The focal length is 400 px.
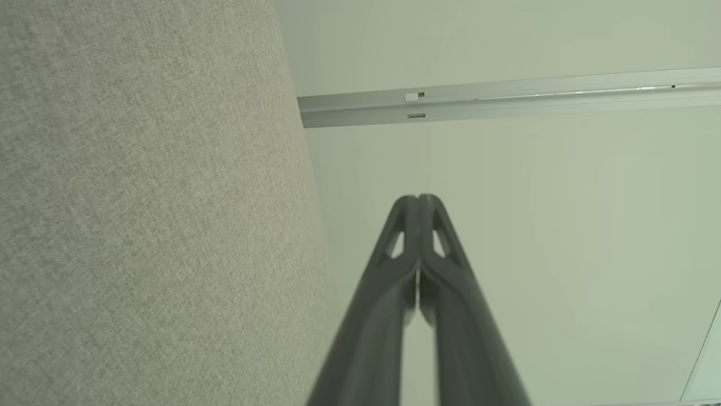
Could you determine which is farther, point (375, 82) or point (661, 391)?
point (661, 391)

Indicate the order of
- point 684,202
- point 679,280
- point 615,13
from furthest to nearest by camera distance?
point 679,280, point 684,202, point 615,13

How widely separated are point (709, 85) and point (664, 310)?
573 millimetres

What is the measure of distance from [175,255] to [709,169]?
92.7cm

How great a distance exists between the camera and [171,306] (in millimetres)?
219

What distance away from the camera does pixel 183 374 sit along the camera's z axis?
0.23 metres

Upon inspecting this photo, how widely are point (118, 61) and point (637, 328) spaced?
3.881ft

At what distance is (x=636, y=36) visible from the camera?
605 millimetres

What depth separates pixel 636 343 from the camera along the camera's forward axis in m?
0.97

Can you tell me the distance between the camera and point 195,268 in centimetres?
23.8

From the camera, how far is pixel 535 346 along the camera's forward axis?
102.6 cm

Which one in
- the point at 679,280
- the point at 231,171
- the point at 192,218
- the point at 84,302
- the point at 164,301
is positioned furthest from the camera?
the point at 679,280

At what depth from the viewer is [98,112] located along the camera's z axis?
0.18m

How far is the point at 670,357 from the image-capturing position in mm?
979

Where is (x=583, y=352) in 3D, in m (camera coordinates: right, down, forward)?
(0.604, 0.407, 1.012)

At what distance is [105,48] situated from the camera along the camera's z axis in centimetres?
18.0

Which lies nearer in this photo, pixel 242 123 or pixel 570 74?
pixel 242 123

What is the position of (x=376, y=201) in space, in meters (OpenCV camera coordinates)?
(0.039, -0.004, 0.873)

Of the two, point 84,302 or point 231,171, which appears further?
point 231,171

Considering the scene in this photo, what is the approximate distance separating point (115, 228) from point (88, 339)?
47 millimetres

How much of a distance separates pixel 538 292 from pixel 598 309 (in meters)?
0.17

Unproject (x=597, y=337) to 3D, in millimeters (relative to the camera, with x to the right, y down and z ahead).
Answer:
(622, 357, 977)

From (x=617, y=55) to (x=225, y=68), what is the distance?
26.24 inches
